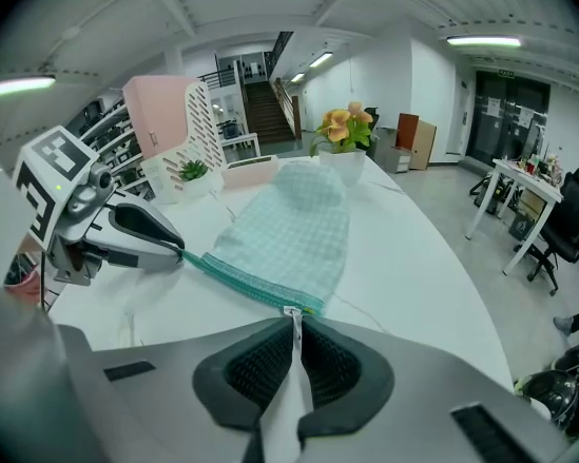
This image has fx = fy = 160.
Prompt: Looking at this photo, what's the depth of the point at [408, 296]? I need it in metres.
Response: Looks like 0.109 m.

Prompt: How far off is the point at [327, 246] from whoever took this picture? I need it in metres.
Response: Approximately 0.150 m.

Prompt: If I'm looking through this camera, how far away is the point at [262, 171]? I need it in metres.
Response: Maybe 0.354 m.

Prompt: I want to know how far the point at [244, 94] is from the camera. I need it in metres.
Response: It's 3.587 m away.

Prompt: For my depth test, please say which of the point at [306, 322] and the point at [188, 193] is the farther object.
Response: My answer is the point at [188, 193].

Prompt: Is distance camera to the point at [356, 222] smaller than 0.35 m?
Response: yes

